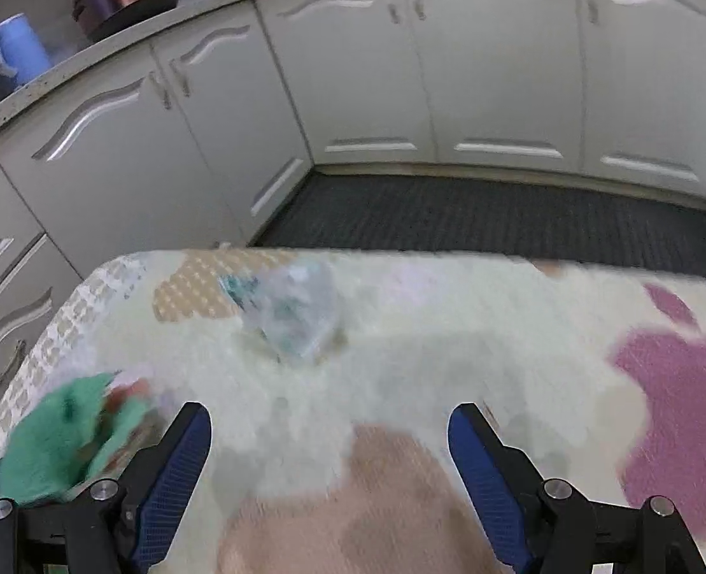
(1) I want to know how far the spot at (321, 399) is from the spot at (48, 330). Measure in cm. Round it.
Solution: approx. 30 centimetres
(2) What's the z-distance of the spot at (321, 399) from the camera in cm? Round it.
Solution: approx. 19 centimetres
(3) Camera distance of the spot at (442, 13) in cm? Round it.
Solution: approx. 84 centimetres
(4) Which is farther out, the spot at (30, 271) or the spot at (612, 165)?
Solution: the spot at (612, 165)
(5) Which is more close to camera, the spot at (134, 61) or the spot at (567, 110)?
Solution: the spot at (134, 61)
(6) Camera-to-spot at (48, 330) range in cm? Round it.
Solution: approx. 30 centimetres
